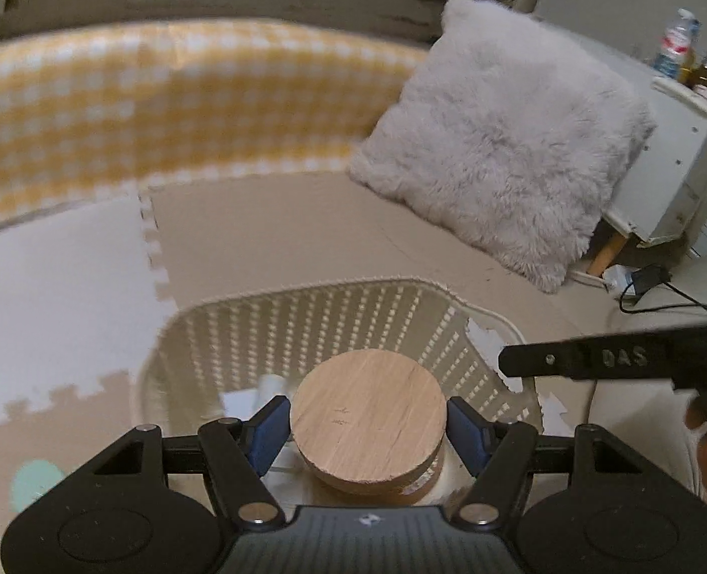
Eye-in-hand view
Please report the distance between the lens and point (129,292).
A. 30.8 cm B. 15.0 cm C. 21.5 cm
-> A.
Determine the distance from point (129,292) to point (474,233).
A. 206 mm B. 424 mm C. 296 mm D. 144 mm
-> B.
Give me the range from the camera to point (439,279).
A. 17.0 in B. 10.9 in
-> A.
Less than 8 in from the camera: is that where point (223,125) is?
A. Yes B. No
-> B.
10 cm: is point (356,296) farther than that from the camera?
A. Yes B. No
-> A.
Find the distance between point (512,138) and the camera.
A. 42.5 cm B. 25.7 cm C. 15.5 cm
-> A.
